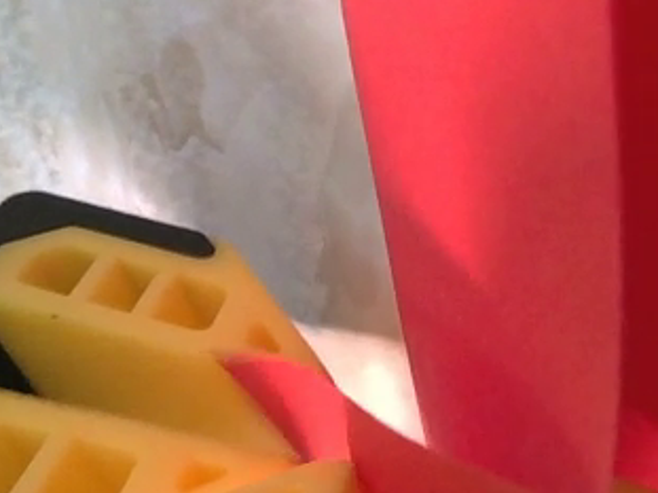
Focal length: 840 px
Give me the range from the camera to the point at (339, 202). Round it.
15 centimeters.
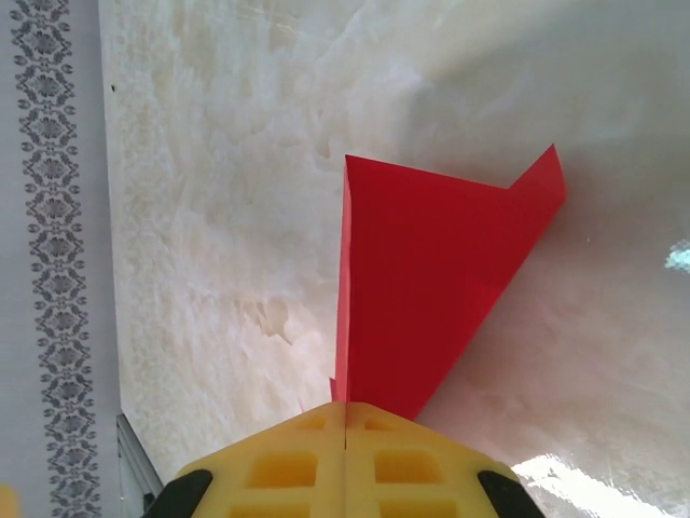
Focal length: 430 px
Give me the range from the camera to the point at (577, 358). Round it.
12 centimeters.
